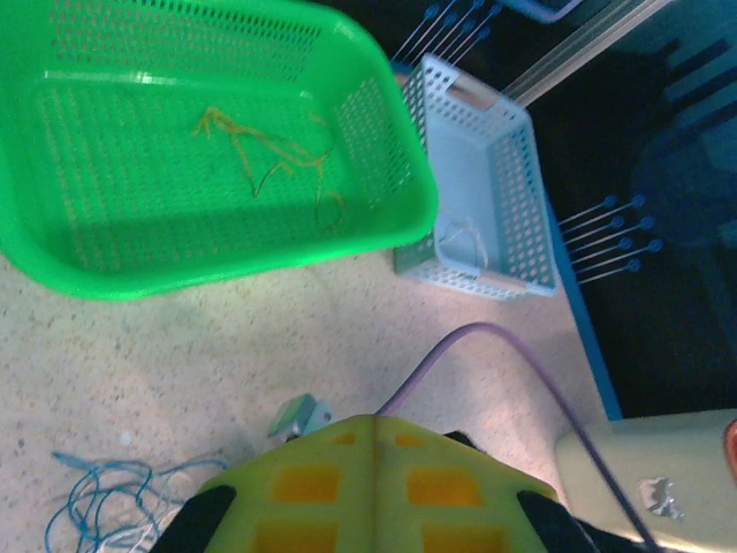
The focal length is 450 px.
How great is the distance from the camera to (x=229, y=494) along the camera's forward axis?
62 millimetres

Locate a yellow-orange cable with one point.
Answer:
(265, 138)

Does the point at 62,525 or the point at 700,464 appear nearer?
the point at 62,525

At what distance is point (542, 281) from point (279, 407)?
1.225 ft

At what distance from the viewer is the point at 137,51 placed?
0.405m

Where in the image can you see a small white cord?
(466, 242)

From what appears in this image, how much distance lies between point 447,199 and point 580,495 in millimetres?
422

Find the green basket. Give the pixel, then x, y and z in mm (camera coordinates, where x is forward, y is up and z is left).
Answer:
[403,137], at (482, 149, -38)

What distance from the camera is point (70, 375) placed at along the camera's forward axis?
0.329 metres

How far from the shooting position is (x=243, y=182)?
454 mm

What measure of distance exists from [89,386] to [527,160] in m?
0.602

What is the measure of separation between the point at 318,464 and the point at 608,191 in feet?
2.582

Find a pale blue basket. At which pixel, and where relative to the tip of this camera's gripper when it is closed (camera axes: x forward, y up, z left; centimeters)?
(524, 173), offset (56.1, 18.4, -22.7)

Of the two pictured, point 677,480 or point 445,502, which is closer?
point 445,502

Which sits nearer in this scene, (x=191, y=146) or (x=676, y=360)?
(x=191, y=146)

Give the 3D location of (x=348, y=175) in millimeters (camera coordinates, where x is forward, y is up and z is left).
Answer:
(530, 118, 24)

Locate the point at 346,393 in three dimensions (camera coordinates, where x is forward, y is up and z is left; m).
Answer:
(0.451, -0.118, 0.023)

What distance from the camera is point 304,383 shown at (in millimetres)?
430

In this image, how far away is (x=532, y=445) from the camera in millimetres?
575

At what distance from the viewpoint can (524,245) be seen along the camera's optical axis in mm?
624

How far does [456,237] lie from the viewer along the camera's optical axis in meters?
0.615
